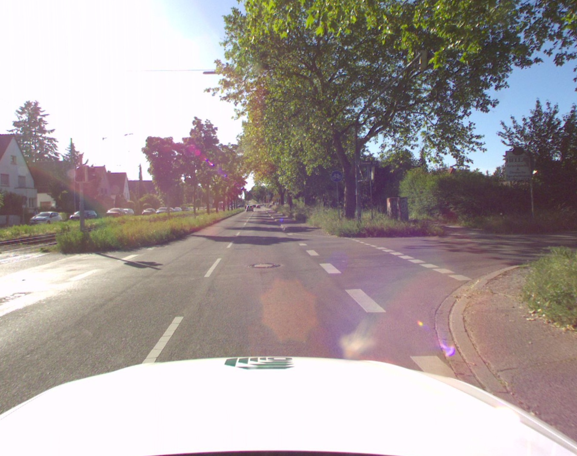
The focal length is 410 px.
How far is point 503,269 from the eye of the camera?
327 inches

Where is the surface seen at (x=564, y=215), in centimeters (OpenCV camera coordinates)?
(1059, -54, 1709)

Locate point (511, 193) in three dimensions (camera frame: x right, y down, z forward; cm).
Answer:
(959, -155, 1890)

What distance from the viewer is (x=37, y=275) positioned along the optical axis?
8.98 m

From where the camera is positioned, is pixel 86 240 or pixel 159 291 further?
pixel 86 240

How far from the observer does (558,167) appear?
1909 centimetres

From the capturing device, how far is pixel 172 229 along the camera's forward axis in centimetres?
1895

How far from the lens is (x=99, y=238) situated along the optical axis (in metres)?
14.2

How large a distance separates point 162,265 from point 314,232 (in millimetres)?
12192

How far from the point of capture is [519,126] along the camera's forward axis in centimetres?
1945

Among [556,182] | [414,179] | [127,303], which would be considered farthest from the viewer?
[414,179]

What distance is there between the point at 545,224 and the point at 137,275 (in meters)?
15.4

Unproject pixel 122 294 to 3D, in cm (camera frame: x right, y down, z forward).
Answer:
(-282, 109, 678)

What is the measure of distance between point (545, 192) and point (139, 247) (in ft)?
55.8

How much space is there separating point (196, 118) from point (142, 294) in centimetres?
3893

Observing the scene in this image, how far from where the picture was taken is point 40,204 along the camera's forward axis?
193 ft

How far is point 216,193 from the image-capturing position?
53360 mm

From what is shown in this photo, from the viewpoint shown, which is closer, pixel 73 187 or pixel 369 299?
pixel 369 299

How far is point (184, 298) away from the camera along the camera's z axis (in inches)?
258

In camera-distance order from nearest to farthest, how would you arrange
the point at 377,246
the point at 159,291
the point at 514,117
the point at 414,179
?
the point at 159,291
the point at 377,246
the point at 514,117
the point at 414,179

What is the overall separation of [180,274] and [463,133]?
65.4ft

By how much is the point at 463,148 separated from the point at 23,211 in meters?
41.2

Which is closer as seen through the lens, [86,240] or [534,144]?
[86,240]
